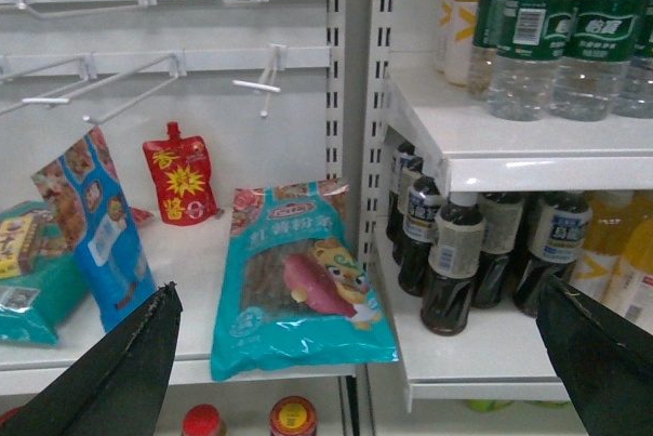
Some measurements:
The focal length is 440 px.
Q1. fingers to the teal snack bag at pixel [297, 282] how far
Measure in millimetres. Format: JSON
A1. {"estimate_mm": 440}

